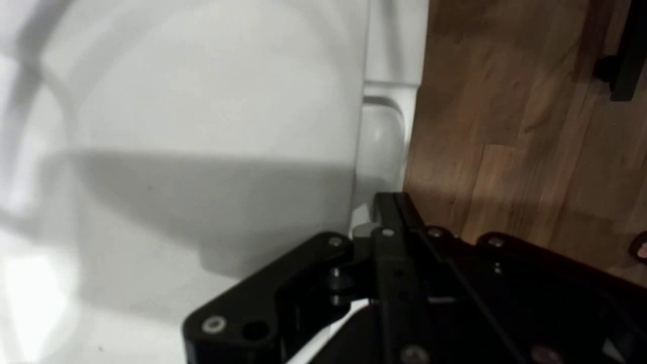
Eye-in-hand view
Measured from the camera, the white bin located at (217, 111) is 126 mm away.
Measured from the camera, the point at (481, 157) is 950 mm away.
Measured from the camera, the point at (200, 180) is 131 mm away.
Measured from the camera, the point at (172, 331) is 143 mm away.
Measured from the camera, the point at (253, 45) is 124 mm away.
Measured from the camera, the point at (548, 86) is 953 mm away.
